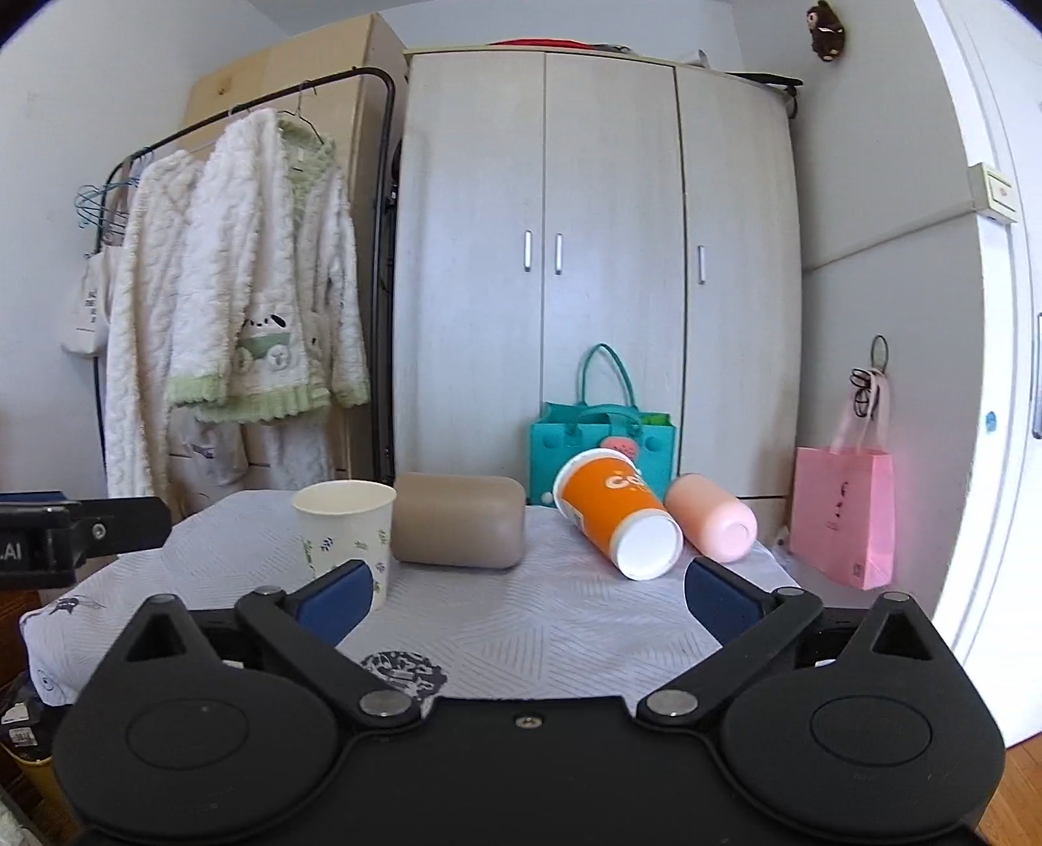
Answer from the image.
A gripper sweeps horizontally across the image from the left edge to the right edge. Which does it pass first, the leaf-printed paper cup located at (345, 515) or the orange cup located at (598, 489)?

The leaf-printed paper cup

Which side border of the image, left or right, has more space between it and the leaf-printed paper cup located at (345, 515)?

Right

